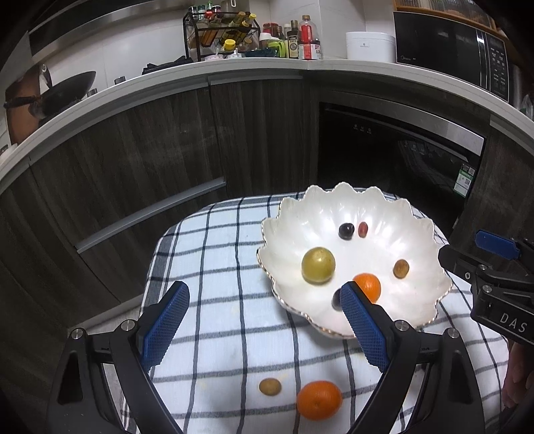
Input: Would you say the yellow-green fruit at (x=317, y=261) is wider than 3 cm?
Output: yes
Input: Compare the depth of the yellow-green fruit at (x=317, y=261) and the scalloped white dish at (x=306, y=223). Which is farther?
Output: scalloped white dish
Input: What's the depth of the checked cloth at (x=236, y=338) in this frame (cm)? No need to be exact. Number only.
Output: 23
